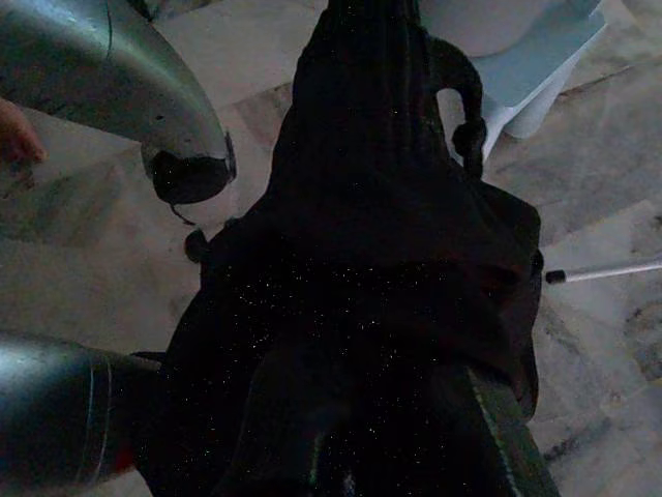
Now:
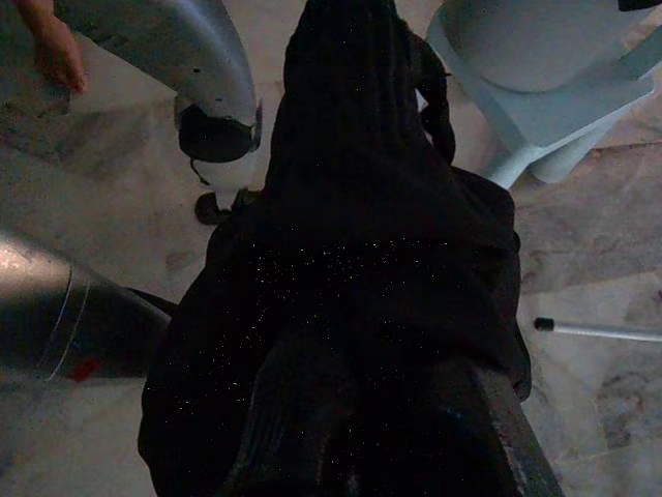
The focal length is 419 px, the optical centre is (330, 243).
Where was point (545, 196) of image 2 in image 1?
[524, 151]
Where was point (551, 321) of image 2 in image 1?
[562, 272]
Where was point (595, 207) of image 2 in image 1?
[575, 150]
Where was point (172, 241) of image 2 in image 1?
[170, 288]
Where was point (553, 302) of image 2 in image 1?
[559, 253]
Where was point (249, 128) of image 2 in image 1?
[223, 161]
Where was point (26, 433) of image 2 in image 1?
out of view
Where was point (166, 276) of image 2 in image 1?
[171, 324]
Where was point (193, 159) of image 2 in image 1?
[173, 203]
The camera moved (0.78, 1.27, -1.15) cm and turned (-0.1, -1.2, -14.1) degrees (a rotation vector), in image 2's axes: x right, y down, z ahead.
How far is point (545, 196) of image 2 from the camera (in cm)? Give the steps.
In image 1: (524, 151)
Lens distortion: small
With the camera's turn undone = (524, 151) rotated by (0.1, 1.2, 14.1) degrees = (552, 201)
Parallax in x = 552 - 545 = 7 px, too small to triangulate
Estimated depth ~ 91.5 cm
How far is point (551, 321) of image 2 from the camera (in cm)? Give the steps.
In image 1: (562, 272)
Lens distortion: small
With the camera's turn undone = (562, 272) rotated by (0.1, 1.2, 14.1) degrees = (559, 329)
Parallax in x = 559 - 551 = 8 px, too small to triangulate
Estimated depth ~ 79.1 cm
